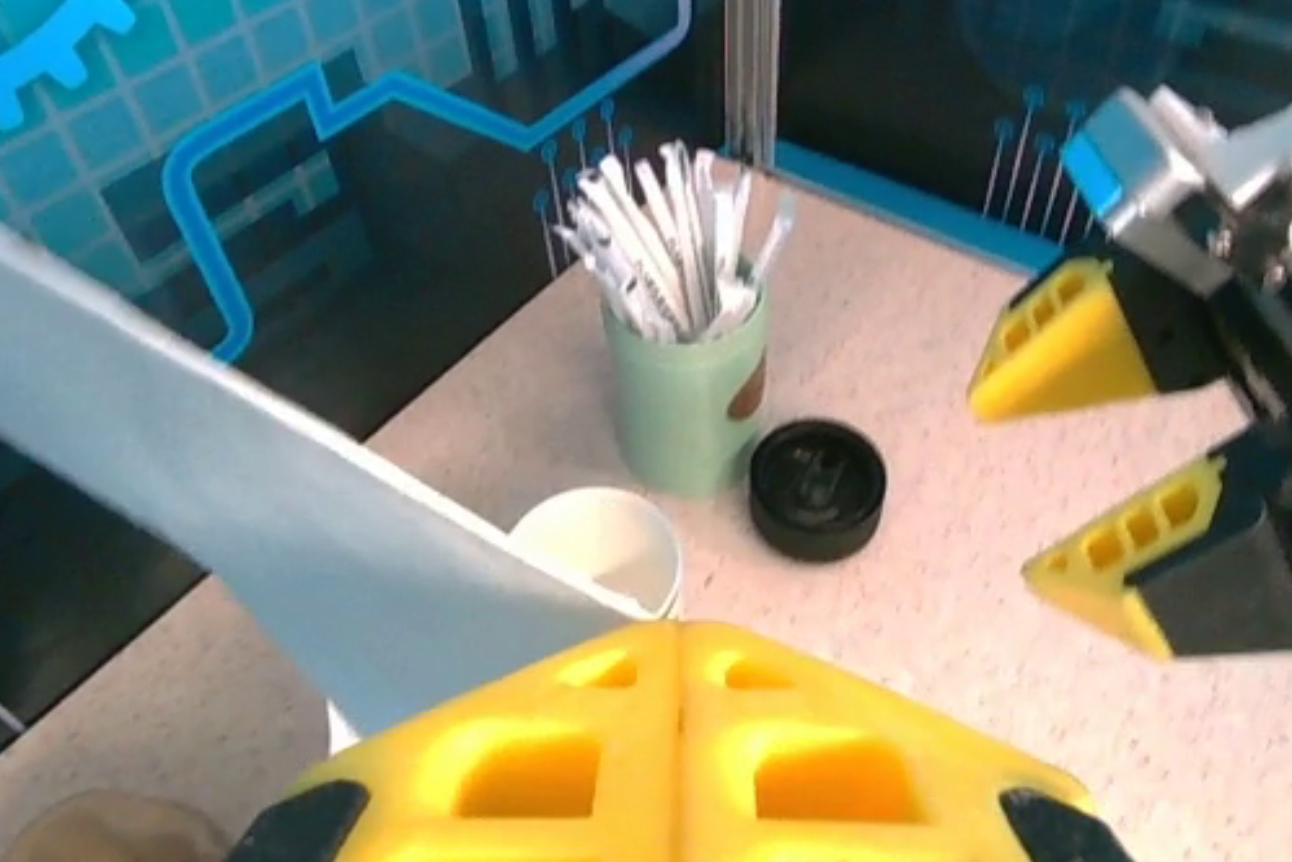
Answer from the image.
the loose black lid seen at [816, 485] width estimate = 8.8 cm
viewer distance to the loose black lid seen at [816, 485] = 67.9 cm
